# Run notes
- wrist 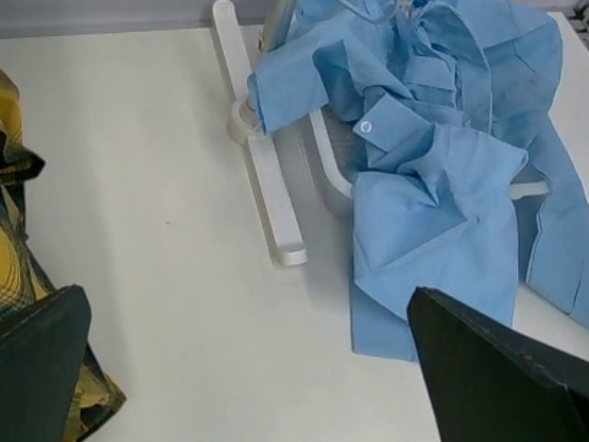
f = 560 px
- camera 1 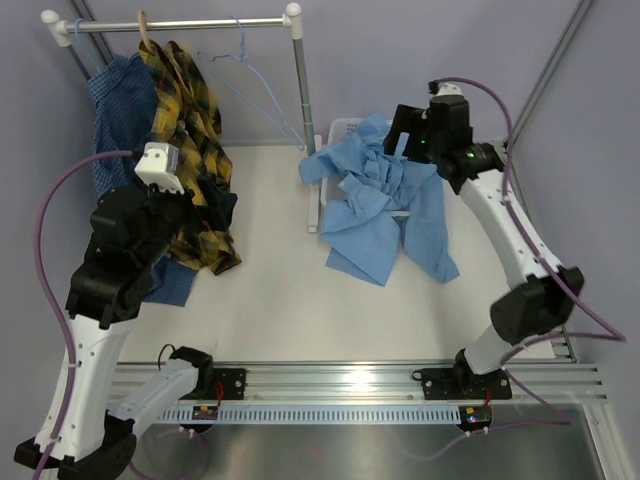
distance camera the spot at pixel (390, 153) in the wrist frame approximately 22.2 in
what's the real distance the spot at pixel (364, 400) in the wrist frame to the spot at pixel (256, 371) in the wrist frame approximately 4.3 in
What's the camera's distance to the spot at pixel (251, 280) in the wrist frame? approximately 22.6 in
